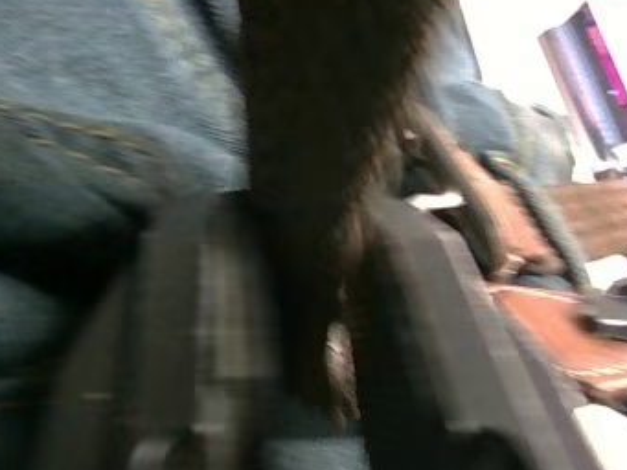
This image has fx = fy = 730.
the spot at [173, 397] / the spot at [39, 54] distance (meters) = 0.067
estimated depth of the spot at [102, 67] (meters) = 0.114
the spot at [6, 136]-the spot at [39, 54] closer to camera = spot at [6, 136]
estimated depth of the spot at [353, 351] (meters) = 0.077
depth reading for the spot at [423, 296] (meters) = 0.070
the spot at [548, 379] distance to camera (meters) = 0.068
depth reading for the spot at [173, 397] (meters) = 0.060
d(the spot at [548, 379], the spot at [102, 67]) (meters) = 0.083
